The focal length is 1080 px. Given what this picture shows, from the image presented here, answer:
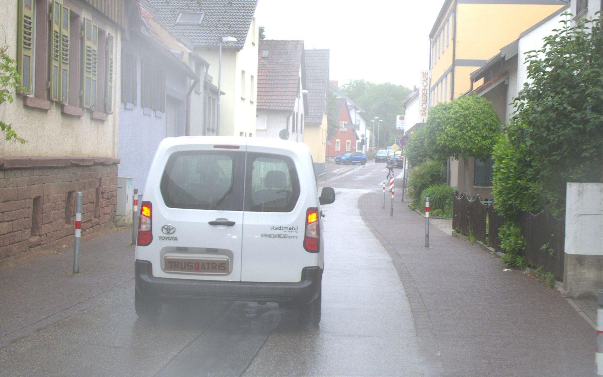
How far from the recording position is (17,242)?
1404cm

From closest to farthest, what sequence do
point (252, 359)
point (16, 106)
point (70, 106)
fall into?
point (252, 359)
point (16, 106)
point (70, 106)

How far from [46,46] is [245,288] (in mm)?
7689

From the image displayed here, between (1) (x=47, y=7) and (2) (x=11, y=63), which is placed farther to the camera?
(1) (x=47, y=7)

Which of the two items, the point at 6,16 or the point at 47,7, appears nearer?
the point at 6,16

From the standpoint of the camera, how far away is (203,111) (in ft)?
124

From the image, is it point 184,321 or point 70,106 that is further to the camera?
point 70,106

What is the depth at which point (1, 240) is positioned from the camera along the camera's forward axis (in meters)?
13.4

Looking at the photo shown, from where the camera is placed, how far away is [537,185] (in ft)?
50.7

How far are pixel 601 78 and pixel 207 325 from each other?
5.70 meters

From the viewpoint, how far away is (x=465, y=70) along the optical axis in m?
46.8

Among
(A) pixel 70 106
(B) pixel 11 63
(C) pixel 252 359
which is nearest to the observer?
(C) pixel 252 359

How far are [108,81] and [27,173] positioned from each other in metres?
6.37

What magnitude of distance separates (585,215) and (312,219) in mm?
4360

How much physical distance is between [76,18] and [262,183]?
330 inches

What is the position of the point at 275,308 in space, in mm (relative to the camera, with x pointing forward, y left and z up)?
(9482, 208, -1088)

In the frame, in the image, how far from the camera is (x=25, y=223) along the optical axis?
47.3 ft

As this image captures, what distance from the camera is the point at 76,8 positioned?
17183 mm

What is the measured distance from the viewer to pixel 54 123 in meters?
16.0

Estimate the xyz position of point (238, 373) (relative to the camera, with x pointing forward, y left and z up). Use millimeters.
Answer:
(9503, 536, -1653)

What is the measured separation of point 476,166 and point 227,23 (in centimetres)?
1834

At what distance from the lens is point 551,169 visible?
13.8m

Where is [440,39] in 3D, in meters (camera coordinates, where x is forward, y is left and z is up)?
(66.20, -8.64, 8.89)
